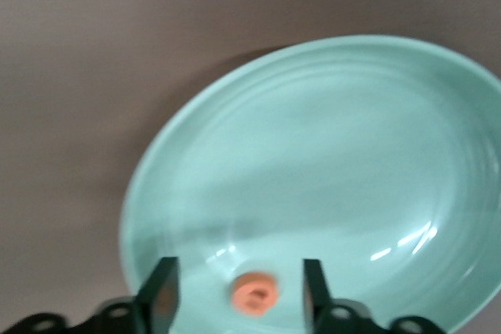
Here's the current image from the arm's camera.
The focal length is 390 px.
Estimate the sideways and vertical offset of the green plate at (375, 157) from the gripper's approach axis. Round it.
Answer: right by 6cm; up by 5cm
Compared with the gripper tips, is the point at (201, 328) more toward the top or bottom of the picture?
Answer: bottom
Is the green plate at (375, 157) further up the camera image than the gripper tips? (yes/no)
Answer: yes
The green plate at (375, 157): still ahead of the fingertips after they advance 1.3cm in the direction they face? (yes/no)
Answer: yes
